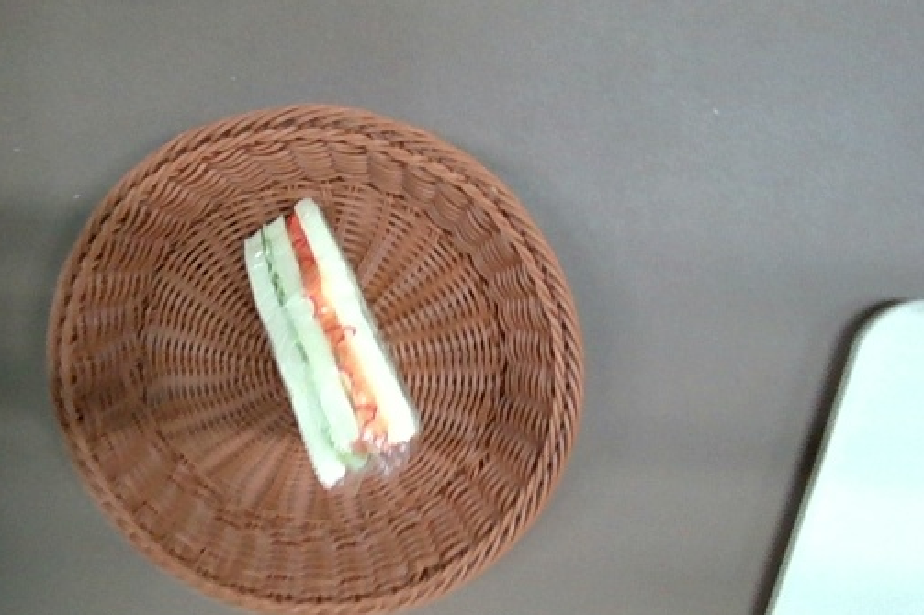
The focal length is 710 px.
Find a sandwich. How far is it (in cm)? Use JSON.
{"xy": [326, 347], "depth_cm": 34.2}
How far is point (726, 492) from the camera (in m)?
0.460
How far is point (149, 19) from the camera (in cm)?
39.7
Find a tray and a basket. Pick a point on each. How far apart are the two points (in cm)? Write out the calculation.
Tray: at (880, 513), depth ≈ 45.5 cm
Basket: at (147, 437), depth ≈ 43.9 cm
Offset across the image ≈ 46.8 cm
Depth offset = 45.5 − 43.9 = 1.6 cm
Distance = √(offset across the image² + depth offset²) = √(46.8² + 1.6²) = 46.8 cm
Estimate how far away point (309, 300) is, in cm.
35.4
